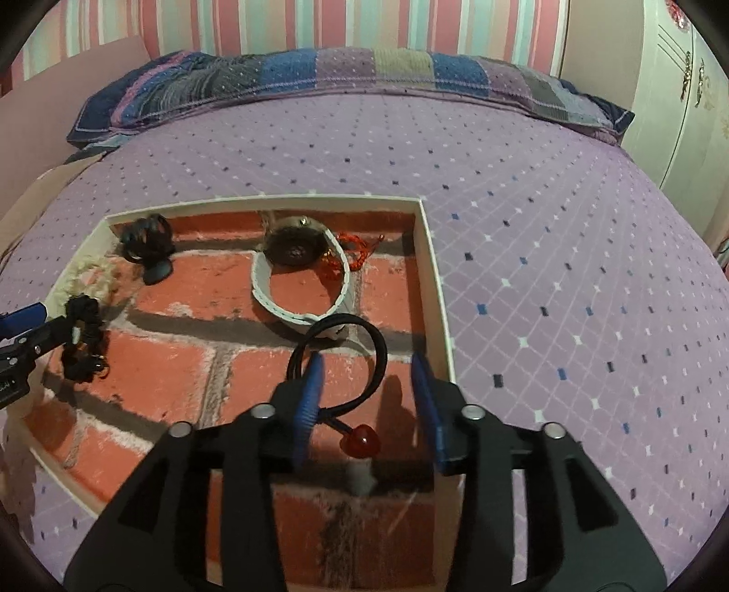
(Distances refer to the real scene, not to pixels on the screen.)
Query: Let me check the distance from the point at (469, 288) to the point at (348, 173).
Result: 18.7 centimeters.
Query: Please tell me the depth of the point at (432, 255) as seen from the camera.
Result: 16.3 centimeters.
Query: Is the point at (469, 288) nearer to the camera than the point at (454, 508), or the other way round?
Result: The point at (454, 508).
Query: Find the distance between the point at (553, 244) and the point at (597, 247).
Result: 7.4 centimeters.
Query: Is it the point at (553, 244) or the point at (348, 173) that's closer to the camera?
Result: The point at (553, 244).
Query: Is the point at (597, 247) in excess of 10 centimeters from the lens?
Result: Yes.
